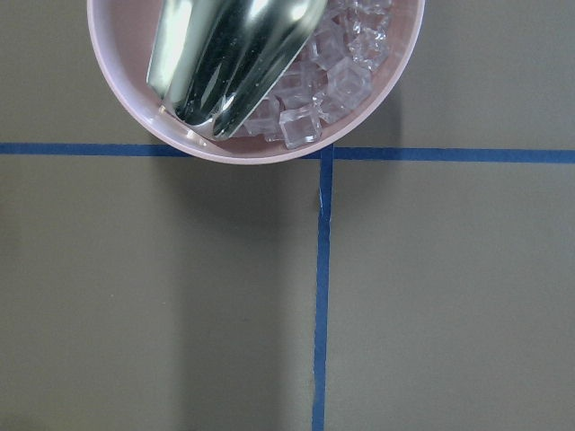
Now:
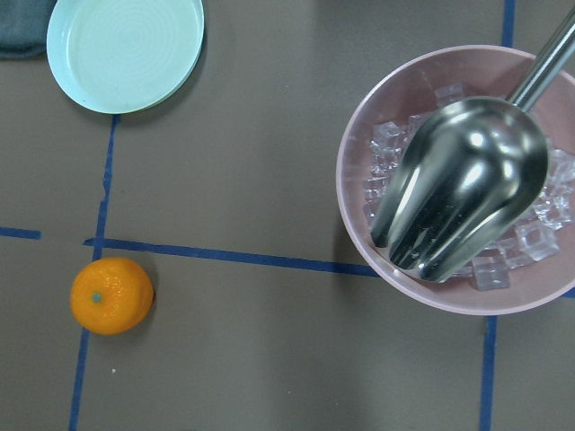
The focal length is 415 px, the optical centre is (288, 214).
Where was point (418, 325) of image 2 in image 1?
[247, 207]
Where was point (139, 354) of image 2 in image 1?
out of view
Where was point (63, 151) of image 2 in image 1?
out of view
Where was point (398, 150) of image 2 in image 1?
out of view
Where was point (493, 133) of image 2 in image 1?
out of view
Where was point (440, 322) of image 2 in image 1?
[271, 201]
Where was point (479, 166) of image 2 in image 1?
out of view
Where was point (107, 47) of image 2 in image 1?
out of view
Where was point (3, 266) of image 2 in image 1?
out of view
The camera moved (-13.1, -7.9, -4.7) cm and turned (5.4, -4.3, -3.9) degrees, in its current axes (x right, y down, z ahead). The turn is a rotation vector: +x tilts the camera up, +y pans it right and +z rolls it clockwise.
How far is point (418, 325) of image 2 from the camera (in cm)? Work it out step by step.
In image 1: (247, 207)
Lens distortion: small
Corrected for the turn = (247, 207) rotated by (-5.4, 4.3, 3.9) degrees = (277, 244)
Disparity in x = 277 - 418 = -141 px
Pixels from centre = 277 - 288 = -11 px
Depth = (focal length × move right - pixels from centre × move ahead) / disparity = (415 × (-13.1) - (-11) × (-4.7)) / (-141) = (-5436.5 - 51.7) / (-141) = -5488.2 / (-141) = 38.9 cm
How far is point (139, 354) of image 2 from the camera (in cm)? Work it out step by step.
In image 1: out of view, so can't triangulate
Depth by eye ≈ 43.3 cm
